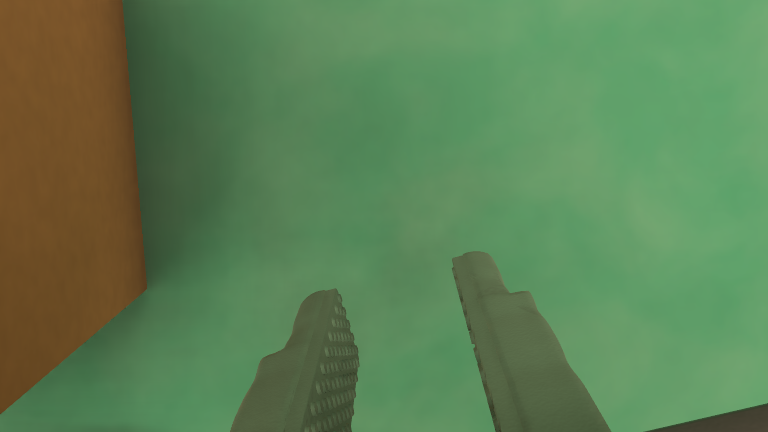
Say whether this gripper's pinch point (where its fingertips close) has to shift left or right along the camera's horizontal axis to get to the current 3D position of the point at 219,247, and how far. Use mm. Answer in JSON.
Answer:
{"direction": "left", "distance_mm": 64}

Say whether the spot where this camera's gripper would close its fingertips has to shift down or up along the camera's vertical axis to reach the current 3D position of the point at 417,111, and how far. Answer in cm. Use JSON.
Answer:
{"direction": "up", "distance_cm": 6.4}

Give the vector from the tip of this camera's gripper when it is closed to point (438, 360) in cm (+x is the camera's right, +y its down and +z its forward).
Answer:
(1.4, 2.6, 4.8)

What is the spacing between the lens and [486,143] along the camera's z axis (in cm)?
22.3

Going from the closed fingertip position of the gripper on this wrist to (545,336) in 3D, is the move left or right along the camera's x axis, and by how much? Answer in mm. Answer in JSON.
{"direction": "right", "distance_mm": 25}

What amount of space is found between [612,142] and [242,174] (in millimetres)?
134

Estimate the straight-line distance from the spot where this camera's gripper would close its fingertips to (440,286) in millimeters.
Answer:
47

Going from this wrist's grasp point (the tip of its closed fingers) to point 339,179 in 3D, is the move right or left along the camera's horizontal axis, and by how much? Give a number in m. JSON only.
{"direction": "left", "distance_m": 0.022}

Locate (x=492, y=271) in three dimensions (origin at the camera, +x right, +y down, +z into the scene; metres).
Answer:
(0.028, 0.014, 0.160)

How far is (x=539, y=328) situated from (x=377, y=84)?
0.399 feet

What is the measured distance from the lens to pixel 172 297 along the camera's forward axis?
220 millimetres

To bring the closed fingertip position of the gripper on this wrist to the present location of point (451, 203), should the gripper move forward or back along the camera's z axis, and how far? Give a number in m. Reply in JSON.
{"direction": "forward", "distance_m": 0.041}

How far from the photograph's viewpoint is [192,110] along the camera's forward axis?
212mm

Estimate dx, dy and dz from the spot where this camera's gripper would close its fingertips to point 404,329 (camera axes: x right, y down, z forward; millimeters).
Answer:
(2, 14, 46)

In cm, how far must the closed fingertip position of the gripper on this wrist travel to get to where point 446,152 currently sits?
6.6

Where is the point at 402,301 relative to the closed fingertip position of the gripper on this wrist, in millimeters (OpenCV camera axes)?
(1, 4, 44)

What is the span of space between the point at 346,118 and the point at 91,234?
9.1 cm

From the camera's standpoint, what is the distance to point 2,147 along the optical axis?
124 millimetres

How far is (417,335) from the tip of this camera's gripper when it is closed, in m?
0.050

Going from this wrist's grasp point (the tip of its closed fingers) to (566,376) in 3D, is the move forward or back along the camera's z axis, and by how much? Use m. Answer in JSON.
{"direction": "back", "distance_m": 0.080}
